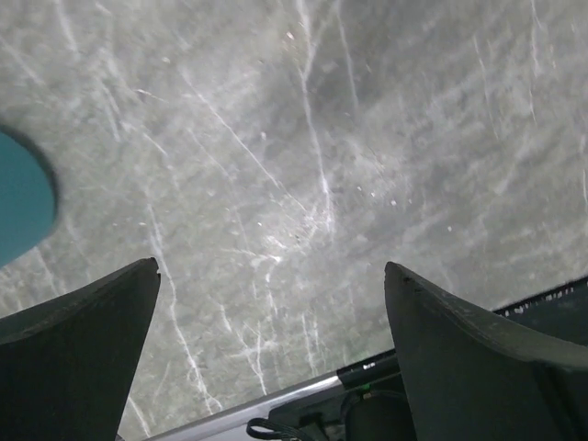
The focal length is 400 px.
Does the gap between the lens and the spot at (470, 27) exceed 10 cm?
Yes.
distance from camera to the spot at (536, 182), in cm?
26.0
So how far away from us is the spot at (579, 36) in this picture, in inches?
8.8
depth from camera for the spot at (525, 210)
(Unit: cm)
26.9
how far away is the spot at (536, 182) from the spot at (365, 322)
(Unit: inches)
6.2
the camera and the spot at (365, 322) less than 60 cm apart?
Yes.
